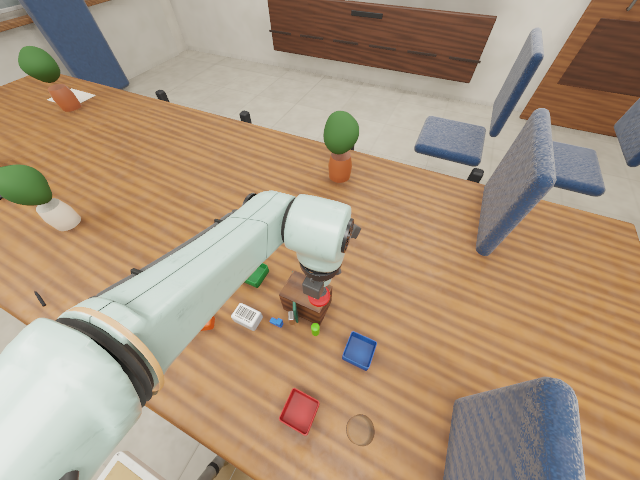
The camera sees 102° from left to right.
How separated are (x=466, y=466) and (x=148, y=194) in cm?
161.4

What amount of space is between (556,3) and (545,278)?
10.300 feet

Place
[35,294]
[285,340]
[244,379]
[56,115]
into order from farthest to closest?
[56,115] > [35,294] > [285,340] > [244,379]

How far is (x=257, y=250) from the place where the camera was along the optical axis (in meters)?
0.290

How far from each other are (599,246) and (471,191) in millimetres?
549

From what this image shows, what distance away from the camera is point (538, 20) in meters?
2.629

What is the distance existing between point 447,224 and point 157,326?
1.248m

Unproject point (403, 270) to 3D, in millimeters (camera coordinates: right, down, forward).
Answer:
(339, 124, 1062)

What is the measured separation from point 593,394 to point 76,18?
524.7cm

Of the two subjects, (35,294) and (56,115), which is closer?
(35,294)

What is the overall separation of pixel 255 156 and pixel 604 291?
1694 millimetres

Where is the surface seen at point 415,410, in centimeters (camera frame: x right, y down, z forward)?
(28.5, 50.8, 78.0)

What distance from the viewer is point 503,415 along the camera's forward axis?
0.543m

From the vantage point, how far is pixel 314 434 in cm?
74.9

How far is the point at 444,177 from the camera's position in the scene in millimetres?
1394

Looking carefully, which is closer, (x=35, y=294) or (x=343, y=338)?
(x=343, y=338)

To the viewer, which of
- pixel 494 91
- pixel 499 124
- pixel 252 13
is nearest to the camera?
pixel 499 124

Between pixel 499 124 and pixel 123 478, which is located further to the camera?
pixel 499 124

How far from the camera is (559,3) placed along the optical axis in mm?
2493

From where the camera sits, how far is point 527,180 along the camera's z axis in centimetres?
84.9

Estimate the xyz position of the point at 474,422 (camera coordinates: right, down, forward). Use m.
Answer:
(0.378, 0.447, 0.640)

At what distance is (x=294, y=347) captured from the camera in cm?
89.0

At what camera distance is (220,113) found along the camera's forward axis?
3.308 meters
